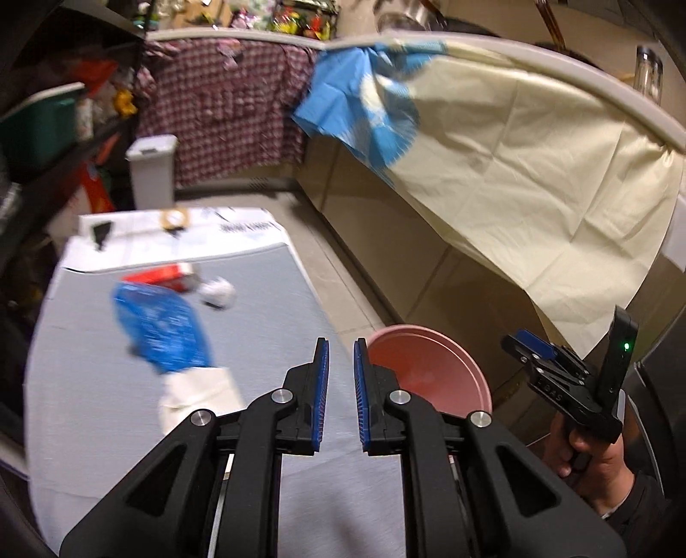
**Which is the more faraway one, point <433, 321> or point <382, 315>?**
point <382, 315>

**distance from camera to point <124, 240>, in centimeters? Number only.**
35.2

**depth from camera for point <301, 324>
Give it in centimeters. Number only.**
34.1

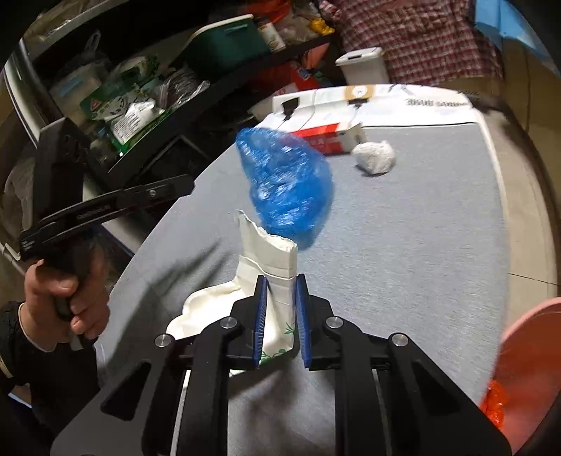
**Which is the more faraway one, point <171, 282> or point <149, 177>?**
point <149, 177>

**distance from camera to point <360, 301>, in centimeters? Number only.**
13.3

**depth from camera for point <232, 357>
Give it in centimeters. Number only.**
6.3

